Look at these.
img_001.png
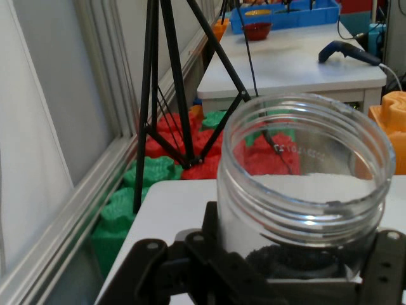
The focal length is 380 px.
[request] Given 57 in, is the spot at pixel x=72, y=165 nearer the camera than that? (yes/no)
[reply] yes
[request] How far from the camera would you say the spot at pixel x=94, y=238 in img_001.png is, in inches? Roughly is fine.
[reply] 34
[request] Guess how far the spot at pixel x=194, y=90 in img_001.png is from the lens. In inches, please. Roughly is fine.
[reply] 82
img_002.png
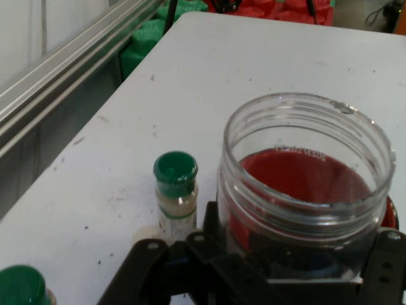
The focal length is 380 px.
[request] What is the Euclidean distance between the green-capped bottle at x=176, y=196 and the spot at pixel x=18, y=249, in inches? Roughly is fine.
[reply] 7
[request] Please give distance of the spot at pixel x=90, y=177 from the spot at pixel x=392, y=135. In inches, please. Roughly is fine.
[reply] 16
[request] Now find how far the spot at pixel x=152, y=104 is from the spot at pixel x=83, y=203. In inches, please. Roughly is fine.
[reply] 8
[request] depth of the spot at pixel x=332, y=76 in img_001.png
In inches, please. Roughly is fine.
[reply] 51
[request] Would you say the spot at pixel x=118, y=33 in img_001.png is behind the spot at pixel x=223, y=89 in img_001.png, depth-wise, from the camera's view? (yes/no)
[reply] no
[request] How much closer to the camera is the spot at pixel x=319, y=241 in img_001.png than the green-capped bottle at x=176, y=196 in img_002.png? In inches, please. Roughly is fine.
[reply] 8
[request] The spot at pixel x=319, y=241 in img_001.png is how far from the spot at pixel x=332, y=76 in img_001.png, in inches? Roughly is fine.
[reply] 50
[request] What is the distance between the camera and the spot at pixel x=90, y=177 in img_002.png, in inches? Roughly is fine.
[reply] 18
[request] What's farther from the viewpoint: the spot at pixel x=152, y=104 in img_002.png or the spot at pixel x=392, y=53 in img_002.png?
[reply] spot at pixel x=392, y=53 in img_002.png
